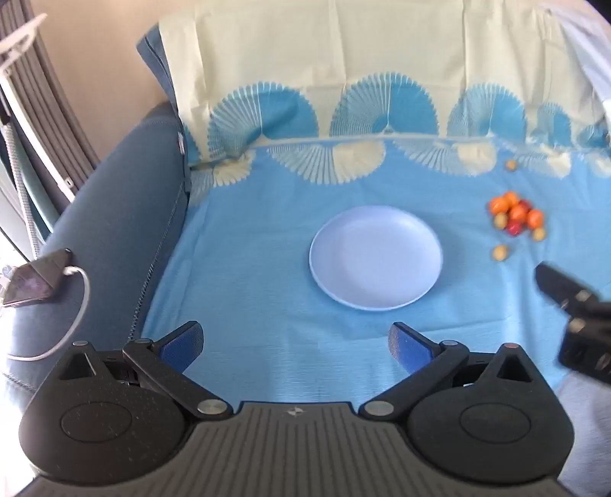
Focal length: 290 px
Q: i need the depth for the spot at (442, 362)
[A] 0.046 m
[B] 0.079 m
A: [B] 0.079 m
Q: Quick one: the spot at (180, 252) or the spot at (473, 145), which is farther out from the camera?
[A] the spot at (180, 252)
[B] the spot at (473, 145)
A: [B] the spot at (473, 145)
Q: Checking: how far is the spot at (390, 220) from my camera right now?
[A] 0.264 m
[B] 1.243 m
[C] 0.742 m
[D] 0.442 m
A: [D] 0.442 m
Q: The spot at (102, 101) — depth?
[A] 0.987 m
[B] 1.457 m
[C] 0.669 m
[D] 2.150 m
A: [C] 0.669 m
